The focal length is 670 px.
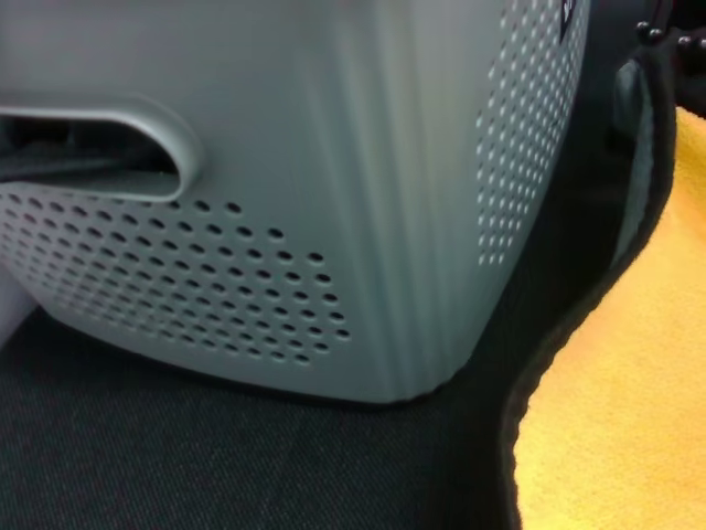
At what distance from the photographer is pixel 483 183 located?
0.755 feet

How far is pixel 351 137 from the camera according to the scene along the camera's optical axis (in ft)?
0.566

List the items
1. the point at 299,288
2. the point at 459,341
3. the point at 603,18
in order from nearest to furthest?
the point at 299,288
the point at 459,341
the point at 603,18

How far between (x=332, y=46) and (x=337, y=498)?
179 mm

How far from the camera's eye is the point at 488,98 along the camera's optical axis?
0.212m

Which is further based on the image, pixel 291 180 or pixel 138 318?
pixel 138 318

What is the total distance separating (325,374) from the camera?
10.53 inches

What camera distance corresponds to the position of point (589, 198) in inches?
13.52

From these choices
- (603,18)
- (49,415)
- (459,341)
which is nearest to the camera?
(459,341)

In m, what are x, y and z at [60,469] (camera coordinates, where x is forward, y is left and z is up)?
(0.296, 0.125, -0.088)

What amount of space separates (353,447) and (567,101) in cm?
19.3

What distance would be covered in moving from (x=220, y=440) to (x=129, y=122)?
16.3 cm

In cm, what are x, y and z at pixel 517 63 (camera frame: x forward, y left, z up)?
(22.9, -5.8, 6.9)

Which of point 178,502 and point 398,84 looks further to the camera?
point 178,502

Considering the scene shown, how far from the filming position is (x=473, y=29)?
0.186m

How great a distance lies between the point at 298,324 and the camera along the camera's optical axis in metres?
0.242

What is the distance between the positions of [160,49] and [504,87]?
0.379 feet

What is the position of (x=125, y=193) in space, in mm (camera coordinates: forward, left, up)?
(198, 64, 22)

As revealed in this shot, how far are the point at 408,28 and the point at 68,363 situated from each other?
0.257 metres

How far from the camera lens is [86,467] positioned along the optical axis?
0.294 m

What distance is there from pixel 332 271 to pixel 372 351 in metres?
0.046

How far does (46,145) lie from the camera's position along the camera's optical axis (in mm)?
200
